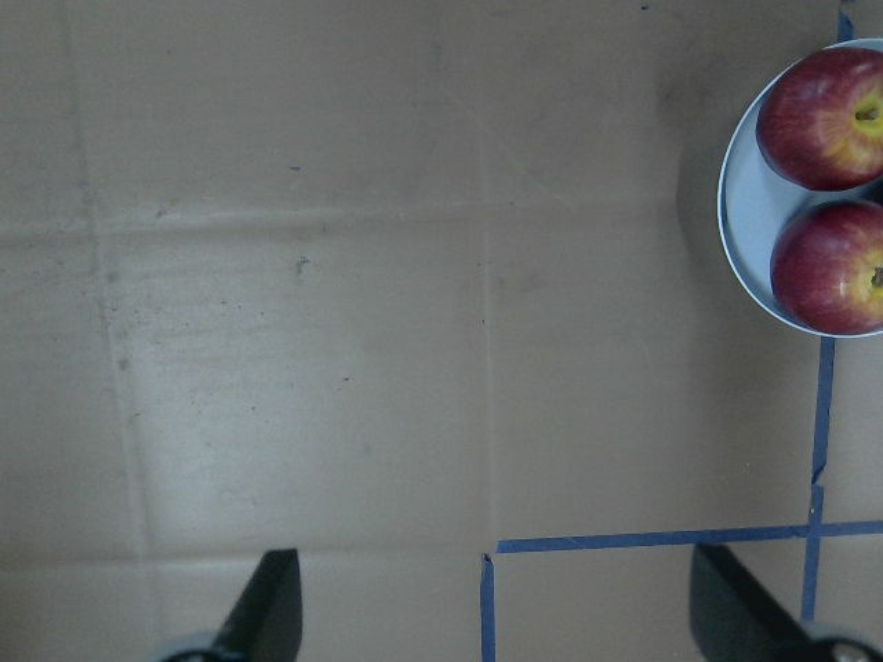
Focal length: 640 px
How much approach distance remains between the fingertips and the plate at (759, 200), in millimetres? roughly 261 millimetres
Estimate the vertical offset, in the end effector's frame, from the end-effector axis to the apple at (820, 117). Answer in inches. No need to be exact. up 6 inches
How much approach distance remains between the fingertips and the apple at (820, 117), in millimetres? roughly 196 millimetres
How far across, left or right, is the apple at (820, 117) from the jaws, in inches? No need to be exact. right 7 inches
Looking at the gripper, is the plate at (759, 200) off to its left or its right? right
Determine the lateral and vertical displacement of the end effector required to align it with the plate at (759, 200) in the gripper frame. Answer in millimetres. right 186 millimetres, then up 116 millimetres
